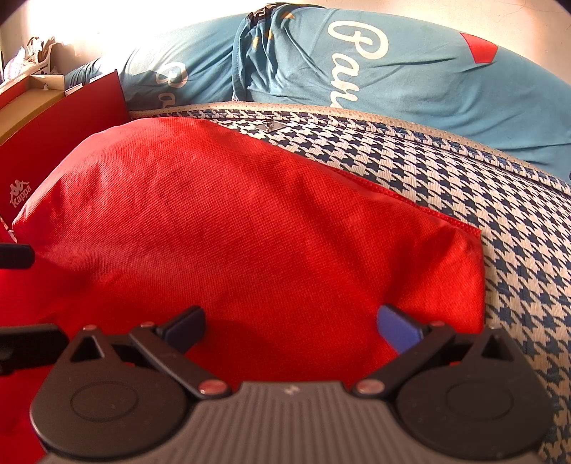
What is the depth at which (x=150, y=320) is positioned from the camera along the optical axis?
0.148 metres

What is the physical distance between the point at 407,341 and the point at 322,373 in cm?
5.1

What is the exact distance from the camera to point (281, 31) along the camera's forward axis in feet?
0.933

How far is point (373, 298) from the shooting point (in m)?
0.149

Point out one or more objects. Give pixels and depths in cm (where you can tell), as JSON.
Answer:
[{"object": "bag", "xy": [249, 221], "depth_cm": 16.3}, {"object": "red Kappa box", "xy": [21, 192]}]

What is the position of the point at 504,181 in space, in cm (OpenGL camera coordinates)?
(25.0, 7.8, -23.3)

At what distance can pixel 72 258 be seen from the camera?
0.584 feet

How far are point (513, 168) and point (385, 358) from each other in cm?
32.0

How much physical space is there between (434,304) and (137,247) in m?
0.210

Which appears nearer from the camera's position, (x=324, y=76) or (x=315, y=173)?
(x=315, y=173)

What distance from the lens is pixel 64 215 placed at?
0.182 m

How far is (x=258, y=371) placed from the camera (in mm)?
130

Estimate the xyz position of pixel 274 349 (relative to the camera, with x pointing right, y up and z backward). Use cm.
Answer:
(-1.0, -5.5, -13.8)

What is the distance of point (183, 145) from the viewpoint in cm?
17.2

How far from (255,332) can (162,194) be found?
0.114 meters

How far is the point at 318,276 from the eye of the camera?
0.156m

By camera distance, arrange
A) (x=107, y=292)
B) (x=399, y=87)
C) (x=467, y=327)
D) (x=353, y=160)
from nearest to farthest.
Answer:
(x=467, y=327), (x=107, y=292), (x=353, y=160), (x=399, y=87)

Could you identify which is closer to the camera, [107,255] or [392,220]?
[392,220]
